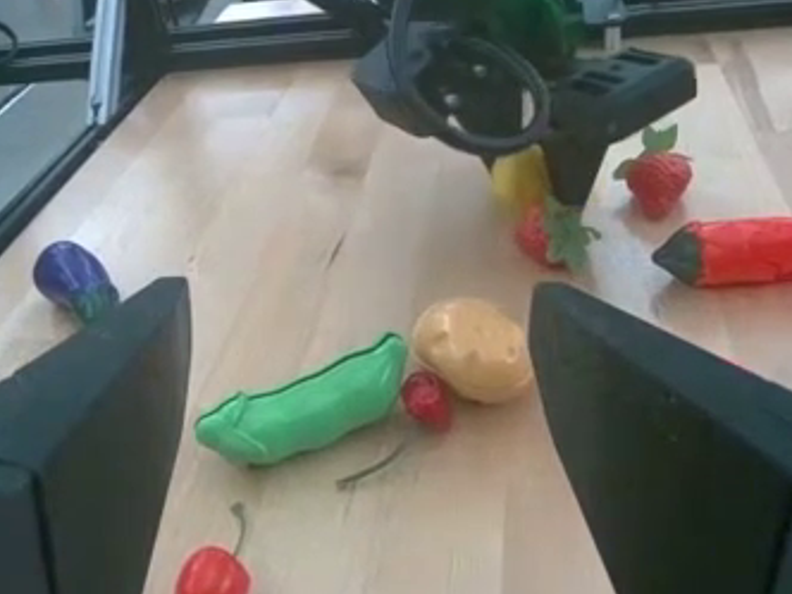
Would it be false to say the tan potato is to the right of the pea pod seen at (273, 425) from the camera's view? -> no
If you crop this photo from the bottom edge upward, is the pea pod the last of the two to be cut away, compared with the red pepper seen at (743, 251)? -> no
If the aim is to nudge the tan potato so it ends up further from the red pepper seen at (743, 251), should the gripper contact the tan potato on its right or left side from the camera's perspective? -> right
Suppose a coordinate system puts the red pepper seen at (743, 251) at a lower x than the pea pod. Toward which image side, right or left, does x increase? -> left
